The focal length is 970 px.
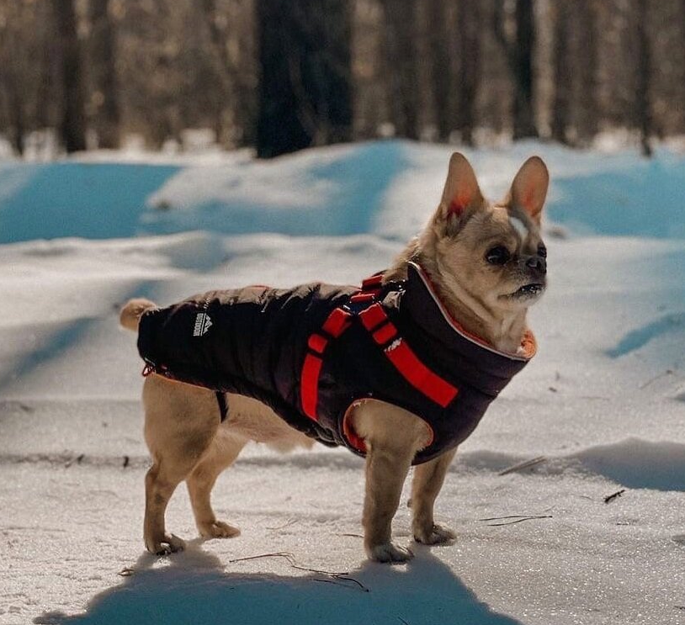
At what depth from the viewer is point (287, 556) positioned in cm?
314

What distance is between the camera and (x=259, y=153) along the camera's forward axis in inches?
409

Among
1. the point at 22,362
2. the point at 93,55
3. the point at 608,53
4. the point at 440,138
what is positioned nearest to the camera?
the point at 22,362

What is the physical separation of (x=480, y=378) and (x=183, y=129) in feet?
59.0

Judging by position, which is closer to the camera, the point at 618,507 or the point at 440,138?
the point at 618,507

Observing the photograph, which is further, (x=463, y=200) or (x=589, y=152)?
(x=589, y=152)

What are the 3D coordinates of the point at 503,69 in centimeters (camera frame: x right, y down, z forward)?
(439, -663, 2647)

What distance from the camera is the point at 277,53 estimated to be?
1005cm

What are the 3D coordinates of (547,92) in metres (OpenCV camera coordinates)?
(6.19, -6.63, 29.33)

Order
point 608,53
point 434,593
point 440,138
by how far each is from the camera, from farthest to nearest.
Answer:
point 608,53 > point 440,138 > point 434,593

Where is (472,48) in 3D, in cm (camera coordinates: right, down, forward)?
(235, -478, 1759)

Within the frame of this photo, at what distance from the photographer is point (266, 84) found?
10.2 m

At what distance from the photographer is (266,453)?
4321mm

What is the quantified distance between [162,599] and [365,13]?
25163 millimetres

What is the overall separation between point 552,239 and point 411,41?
10.3 metres

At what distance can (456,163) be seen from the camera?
3267 millimetres

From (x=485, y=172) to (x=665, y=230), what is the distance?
154 cm

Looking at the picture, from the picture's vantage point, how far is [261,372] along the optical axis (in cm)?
321

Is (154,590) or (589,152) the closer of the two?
(154,590)

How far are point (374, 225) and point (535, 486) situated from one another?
389 cm

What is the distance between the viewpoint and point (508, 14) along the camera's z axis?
69.0 ft

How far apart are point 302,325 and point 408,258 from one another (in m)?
0.47

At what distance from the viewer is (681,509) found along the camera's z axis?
3.36m
